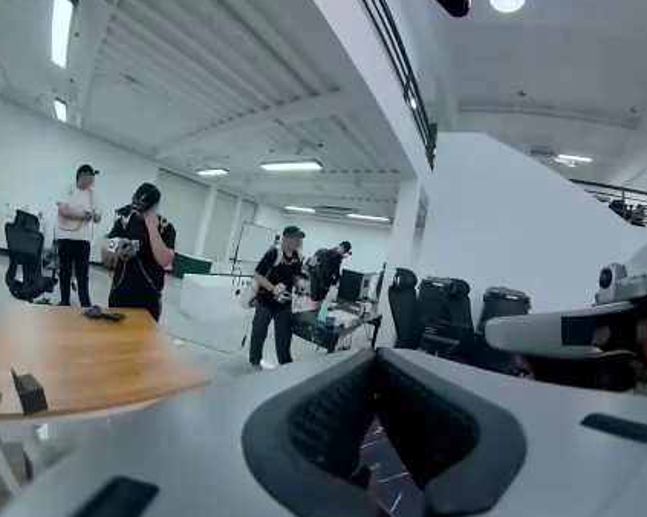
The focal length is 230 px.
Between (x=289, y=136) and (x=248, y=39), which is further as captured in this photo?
(x=289, y=136)

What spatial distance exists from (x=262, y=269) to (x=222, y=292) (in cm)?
186.9

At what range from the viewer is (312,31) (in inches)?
40.79

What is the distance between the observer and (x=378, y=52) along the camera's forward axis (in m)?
1.42

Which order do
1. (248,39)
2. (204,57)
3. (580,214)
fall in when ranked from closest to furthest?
(248,39)
(204,57)
(580,214)

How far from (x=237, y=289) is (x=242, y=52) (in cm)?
342.1

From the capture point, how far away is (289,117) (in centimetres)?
220.4

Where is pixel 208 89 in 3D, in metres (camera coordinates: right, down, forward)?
(-1.372, -1.822, 2.160)

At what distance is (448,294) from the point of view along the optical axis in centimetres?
207.3

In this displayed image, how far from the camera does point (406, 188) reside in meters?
3.00

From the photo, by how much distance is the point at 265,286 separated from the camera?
2352 millimetres

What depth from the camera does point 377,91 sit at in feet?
5.02

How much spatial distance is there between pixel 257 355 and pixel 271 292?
853 millimetres

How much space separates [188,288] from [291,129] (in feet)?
9.79

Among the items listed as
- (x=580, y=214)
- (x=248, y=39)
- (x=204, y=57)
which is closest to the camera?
(x=248, y=39)

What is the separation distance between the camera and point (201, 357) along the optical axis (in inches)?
103.50

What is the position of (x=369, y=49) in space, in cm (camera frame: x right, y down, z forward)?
(26.6, -156.1, 131.4)

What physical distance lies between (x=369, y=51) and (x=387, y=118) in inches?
23.55

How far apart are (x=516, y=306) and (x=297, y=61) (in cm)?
343.9

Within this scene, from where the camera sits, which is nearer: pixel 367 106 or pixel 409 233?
pixel 367 106

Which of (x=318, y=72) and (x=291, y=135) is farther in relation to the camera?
(x=291, y=135)

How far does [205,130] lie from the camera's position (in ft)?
10.62

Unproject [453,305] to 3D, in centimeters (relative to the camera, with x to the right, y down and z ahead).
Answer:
(128.3, 49.7, 206.3)
